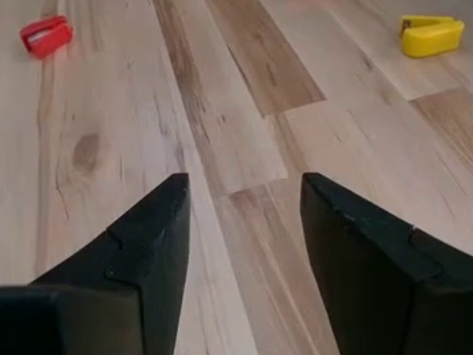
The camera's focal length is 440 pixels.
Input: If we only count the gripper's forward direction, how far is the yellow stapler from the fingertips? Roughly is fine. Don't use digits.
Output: eight inches
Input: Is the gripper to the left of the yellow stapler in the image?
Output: yes
